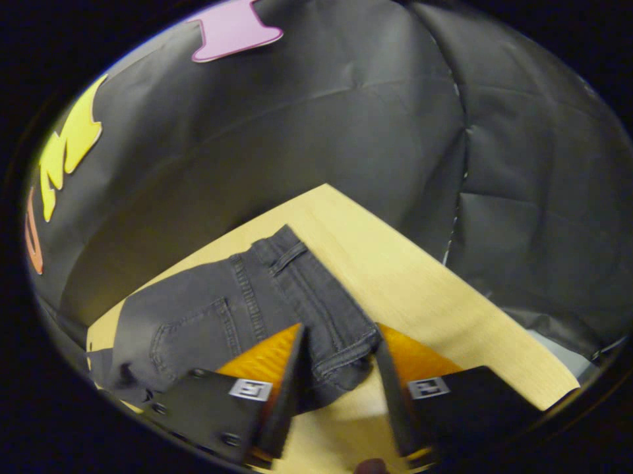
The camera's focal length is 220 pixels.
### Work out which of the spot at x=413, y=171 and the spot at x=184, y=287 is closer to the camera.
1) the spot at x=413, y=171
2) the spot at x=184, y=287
2

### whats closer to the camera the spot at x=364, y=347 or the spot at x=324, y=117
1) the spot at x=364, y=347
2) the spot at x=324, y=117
1

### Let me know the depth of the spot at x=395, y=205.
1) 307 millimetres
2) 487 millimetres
2

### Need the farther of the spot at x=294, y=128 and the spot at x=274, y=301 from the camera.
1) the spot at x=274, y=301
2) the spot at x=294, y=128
2

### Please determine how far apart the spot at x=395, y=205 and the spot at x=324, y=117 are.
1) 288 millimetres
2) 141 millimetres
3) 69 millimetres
1

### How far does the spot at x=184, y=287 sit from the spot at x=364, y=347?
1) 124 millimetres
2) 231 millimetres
2

